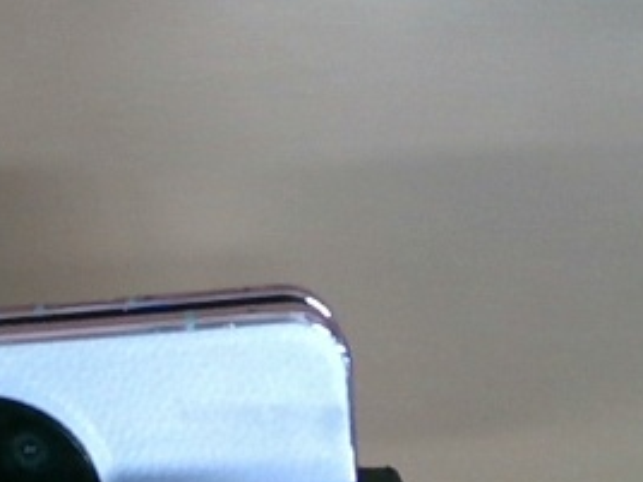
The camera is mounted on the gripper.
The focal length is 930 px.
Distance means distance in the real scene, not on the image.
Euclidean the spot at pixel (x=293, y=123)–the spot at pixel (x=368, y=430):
10.1 cm
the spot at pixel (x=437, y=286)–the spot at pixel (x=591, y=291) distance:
4.9 cm
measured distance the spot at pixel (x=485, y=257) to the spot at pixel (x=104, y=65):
12.8 cm
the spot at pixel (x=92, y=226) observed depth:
26.4 cm
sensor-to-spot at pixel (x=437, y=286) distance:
29.2 cm
